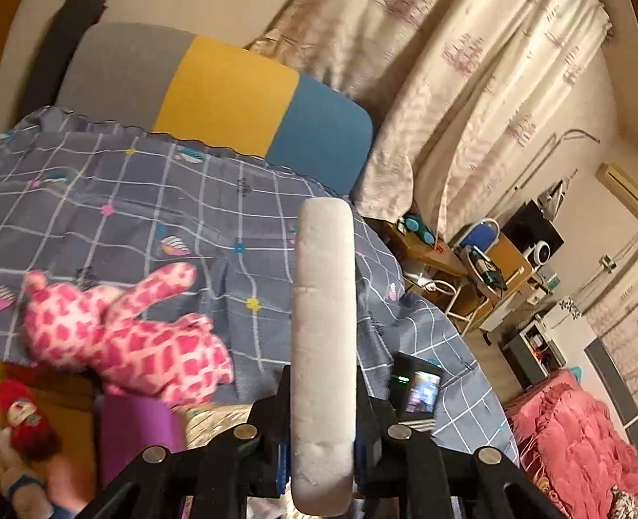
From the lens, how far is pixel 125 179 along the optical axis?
540 millimetres

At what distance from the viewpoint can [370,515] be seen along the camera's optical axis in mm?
234

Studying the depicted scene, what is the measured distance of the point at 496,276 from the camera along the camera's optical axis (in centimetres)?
175.7

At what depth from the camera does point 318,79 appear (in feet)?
3.31

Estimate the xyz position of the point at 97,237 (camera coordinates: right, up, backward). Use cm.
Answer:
(-37.7, 5.0, -41.0)

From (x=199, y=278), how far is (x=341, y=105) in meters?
0.83

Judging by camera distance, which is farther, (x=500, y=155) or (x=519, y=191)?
(x=519, y=191)

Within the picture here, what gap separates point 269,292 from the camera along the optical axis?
53.7 cm

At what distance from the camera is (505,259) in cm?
200.0

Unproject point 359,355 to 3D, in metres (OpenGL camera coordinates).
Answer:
(0.076, -0.180, -0.544)

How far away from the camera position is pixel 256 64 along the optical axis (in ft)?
2.62

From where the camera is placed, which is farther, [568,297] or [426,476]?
[568,297]

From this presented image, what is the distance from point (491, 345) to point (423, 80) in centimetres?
228.9

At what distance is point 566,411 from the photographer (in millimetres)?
914

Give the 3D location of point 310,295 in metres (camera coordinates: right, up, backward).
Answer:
(-0.002, -0.011, -0.090)

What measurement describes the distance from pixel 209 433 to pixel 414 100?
1180 millimetres

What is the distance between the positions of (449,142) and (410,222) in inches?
15.75

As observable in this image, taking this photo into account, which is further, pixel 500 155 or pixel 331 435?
pixel 500 155

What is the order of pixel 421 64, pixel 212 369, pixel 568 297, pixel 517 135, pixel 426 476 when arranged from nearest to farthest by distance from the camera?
pixel 426 476 < pixel 212 369 < pixel 421 64 < pixel 517 135 < pixel 568 297

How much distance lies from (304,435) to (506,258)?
7.895ft

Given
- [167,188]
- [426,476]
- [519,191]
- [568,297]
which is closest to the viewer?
[426,476]

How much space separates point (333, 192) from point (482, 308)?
5.456 ft

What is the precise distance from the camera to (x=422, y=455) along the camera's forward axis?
0.203ft
